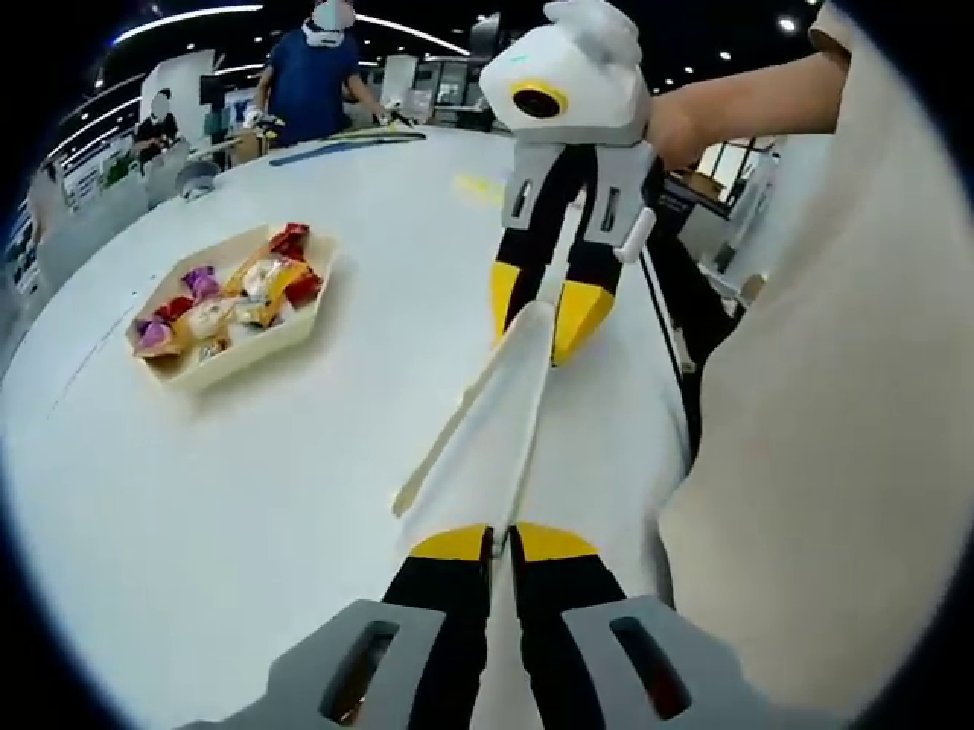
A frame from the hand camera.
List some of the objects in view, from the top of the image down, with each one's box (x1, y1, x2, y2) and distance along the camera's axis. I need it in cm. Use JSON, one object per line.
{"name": "wrapped candy", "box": [242, 257, 288, 297], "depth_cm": 19.0}
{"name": "wrapped candy", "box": [285, 268, 323, 309], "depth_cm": 21.3}
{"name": "wrapped candy", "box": [234, 297, 283, 328], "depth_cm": 17.1}

